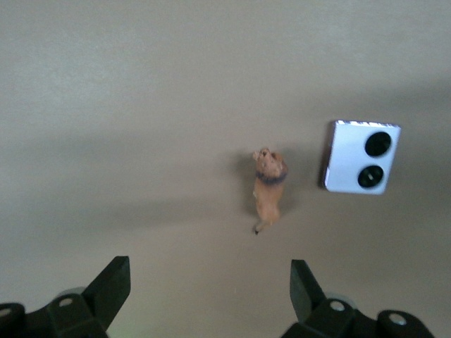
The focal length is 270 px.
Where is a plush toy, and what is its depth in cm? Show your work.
Pixel: (271, 172)
Opposite edges: (253, 191), (282, 190)
Apparent size = √((282 - 253)² + (191 - 190)²) = 29 px
Actual size ≈ 3.1 cm
Depth = focal length × actual size / apparent size = 270 × 3.1 / 29 = 28.9 cm
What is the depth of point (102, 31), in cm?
29.4
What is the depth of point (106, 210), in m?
0.360
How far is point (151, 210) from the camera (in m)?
0.359
